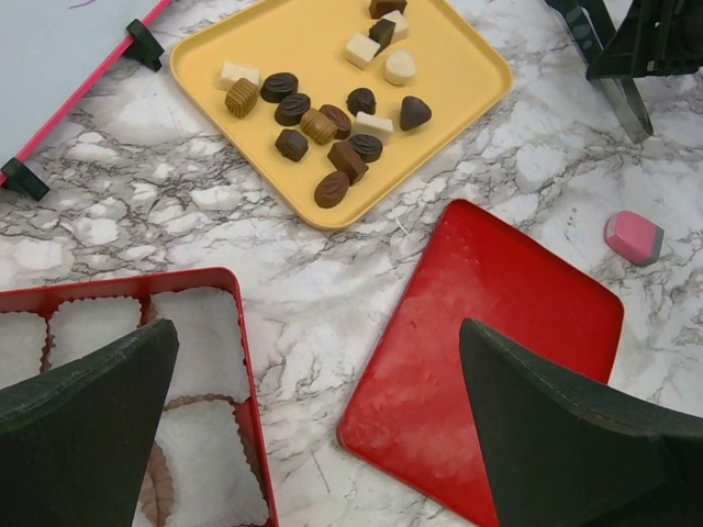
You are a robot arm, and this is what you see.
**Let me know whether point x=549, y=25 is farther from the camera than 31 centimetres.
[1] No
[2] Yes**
[2]

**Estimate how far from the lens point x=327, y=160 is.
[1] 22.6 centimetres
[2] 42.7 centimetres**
[2]

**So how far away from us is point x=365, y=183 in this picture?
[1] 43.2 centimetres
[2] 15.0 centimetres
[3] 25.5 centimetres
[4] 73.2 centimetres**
[1]

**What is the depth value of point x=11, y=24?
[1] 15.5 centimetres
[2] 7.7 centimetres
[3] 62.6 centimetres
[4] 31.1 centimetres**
[4]

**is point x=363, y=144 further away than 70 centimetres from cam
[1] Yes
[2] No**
[2]

